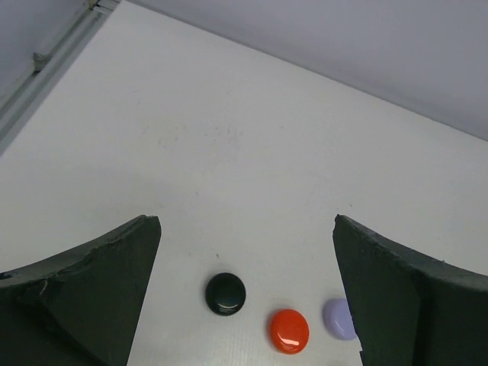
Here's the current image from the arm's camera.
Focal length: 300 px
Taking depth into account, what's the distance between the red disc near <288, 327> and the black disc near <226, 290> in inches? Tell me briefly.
Roughly 3.3 inches.
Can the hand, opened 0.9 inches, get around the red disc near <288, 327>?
No
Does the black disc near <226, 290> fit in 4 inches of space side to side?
Yes
